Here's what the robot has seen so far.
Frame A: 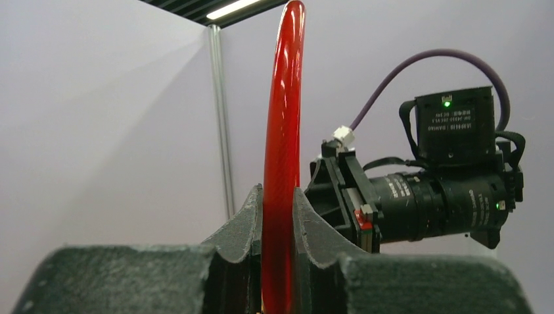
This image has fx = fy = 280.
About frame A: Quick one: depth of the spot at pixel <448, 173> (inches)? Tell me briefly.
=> 9.0 inches.
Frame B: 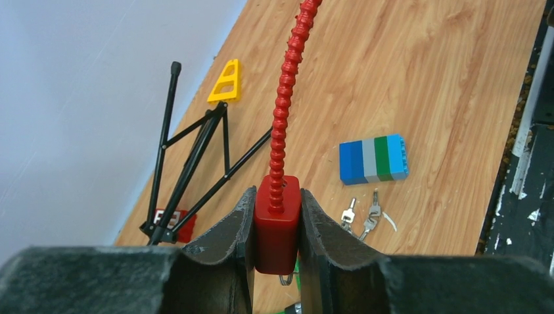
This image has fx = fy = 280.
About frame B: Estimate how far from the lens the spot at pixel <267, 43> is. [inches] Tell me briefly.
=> Estimated at 28.9 inches.
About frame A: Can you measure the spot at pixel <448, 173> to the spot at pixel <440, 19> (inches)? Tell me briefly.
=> That's roughly 24.9 inches.
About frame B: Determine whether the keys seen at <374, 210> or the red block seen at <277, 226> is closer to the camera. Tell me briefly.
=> That would be the red block.
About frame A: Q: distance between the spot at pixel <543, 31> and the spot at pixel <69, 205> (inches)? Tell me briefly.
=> About 43.4 inches.
